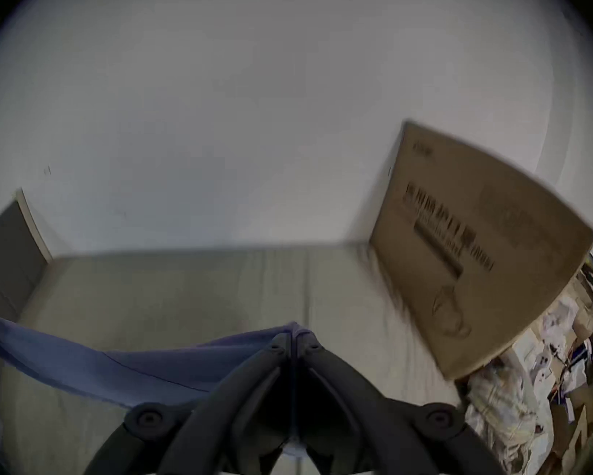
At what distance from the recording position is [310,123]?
1.697 ft

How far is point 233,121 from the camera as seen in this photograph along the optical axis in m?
0.475

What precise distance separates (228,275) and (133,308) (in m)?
0.290

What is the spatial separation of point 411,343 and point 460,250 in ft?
0.873

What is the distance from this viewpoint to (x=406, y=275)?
58.6 cm

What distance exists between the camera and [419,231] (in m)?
0.539

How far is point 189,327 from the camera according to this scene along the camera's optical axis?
1.353 ft

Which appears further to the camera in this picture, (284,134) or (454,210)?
(284,134)

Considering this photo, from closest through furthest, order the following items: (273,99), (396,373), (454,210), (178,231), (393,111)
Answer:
(396,373) → (454,210) → (273,99) → (393,111) → (178,231)

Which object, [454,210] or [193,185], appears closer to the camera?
[454,210]

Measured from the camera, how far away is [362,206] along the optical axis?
0.726 m

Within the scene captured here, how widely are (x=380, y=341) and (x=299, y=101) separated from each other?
0.647 metres

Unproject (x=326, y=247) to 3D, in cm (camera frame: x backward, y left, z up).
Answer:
(-71.6, -10.3, -3.6)

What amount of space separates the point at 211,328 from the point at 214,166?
430 mm

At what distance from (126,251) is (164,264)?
203mm

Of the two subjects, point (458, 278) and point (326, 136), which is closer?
point (458, 278)

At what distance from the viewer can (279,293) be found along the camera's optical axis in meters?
0.532

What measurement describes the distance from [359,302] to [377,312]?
59 millimetres

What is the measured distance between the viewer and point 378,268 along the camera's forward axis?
2.147ft

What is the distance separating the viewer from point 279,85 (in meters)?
0.438

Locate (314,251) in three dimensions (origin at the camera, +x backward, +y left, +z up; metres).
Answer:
(-0.689, -0.062, -0.048)

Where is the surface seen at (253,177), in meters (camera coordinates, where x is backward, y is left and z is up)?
(-0.585, 0.125, 0.177)

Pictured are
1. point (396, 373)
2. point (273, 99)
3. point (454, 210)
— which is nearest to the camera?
point (396, 373)
